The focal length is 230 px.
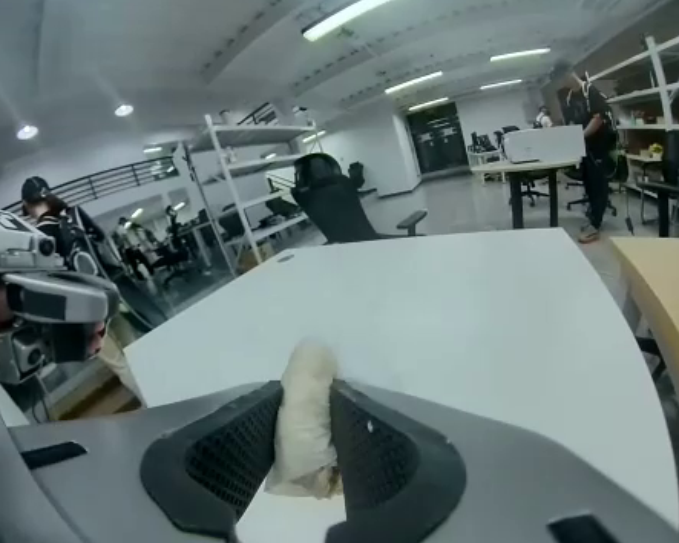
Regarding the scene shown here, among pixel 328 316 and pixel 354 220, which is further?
pixel 354 220

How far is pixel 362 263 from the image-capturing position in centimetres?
51.3

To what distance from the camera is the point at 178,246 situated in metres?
3.28

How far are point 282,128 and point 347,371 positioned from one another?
10.728 feet

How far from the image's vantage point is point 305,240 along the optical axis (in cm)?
361.4

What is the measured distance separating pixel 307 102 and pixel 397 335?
5448mm

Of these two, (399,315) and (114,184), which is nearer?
(399,315)

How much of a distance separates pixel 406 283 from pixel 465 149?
6709mm

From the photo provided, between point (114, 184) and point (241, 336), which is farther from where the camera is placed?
point (114, 184)

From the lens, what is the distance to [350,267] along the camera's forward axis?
20.17 inches

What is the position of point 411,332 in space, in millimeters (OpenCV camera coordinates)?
(87, 72, 274)

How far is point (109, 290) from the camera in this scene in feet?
0.45

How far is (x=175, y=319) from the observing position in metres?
0.49

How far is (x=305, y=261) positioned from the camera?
63.6 cm

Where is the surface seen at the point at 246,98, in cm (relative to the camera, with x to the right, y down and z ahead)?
(-160.4, -316.1, 340.4)

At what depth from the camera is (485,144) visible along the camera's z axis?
15.149ft

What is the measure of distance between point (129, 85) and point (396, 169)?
5599mm
